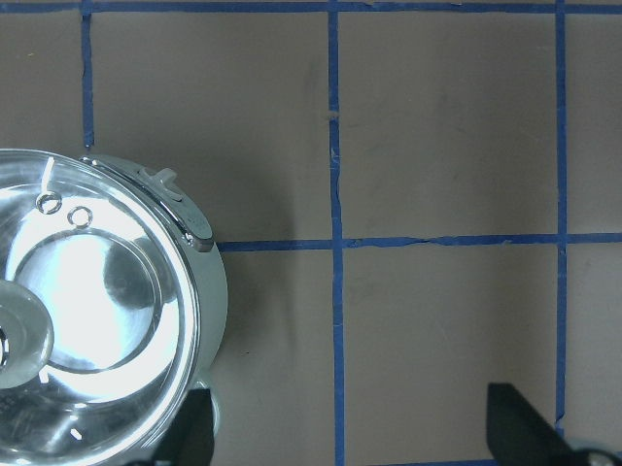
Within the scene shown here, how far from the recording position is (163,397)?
33.2 cm

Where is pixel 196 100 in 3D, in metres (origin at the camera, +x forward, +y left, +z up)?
(0.443, 0.119, 0.128)

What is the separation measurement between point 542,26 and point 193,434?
1.650ft

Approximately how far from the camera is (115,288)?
409mm

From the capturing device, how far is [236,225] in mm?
450

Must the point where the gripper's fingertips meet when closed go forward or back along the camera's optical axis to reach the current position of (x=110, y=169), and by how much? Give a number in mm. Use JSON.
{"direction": "forward", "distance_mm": 174}

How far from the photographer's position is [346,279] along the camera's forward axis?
18.01 inches

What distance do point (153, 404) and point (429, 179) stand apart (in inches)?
12.76

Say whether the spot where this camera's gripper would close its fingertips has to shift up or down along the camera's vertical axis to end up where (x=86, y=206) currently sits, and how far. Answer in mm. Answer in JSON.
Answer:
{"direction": "up", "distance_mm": 77}

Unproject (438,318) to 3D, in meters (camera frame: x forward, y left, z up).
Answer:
(0.464, -0.126, -0.092)

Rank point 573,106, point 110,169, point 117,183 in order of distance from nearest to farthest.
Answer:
1. point 117,183
2. point 110,169
3. point 573,106

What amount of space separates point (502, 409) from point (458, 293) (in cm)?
34.5

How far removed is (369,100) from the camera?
0.452 metres

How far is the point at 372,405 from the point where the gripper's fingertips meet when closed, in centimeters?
33.1

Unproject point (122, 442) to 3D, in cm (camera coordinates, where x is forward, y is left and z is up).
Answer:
(33.3, 14.4, -15.8)

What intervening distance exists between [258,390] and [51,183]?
0.273 m

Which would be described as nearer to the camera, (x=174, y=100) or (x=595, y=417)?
(x=174, y=100)

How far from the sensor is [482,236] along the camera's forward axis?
0.463 metres

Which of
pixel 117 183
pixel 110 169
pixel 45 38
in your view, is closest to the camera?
pixel 117 183

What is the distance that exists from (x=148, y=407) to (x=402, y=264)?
10.50 inches

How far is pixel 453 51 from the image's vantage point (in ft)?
1.491

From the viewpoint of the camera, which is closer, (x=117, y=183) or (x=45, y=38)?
(x=117, y=183)

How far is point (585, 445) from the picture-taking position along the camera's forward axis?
0.479m

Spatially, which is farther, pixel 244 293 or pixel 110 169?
pixel 244 293

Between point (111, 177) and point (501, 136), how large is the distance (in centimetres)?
36.8

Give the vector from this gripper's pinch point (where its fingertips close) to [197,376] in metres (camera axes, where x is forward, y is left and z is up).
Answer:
(0.178, 0.100, -0.050)

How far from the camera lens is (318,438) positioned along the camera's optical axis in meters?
0.462
